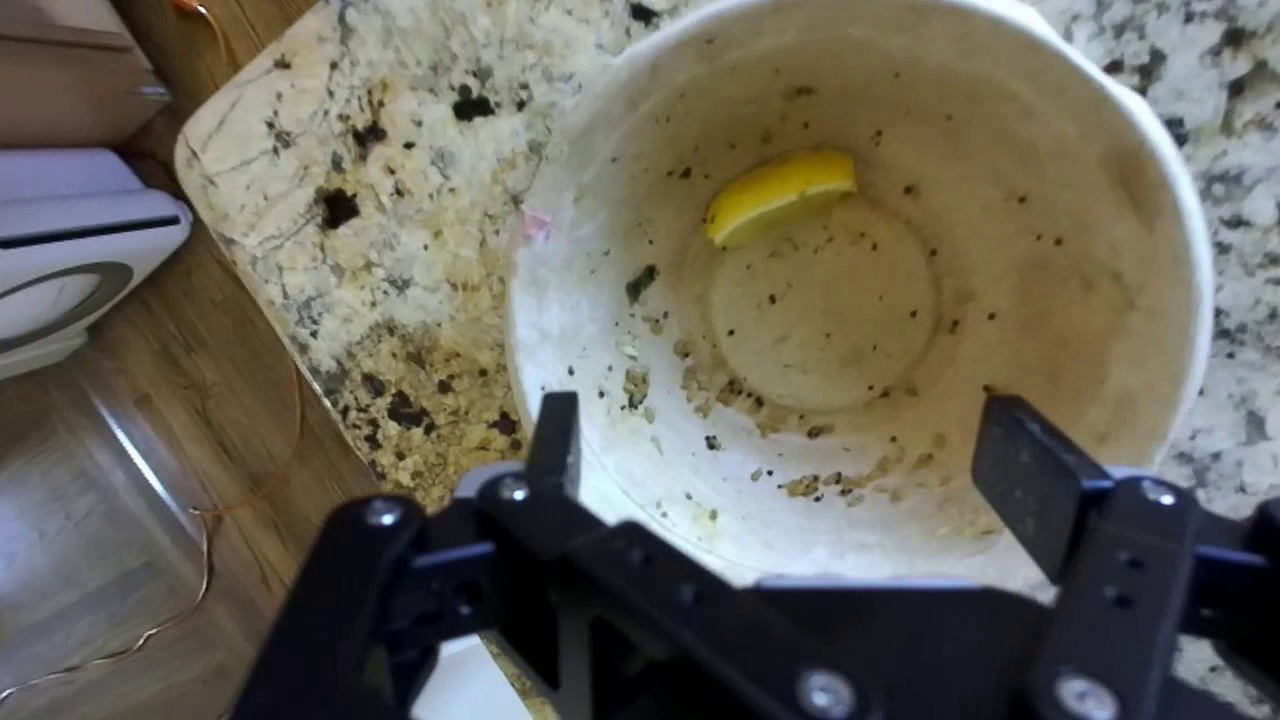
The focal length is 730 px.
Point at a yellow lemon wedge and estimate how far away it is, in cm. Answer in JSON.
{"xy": [779, 196], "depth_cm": 25.2}
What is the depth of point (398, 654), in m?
0.100
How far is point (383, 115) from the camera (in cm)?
30.4
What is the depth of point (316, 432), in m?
1.568
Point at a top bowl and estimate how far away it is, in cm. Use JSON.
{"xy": [599, 330], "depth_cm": 27.3}
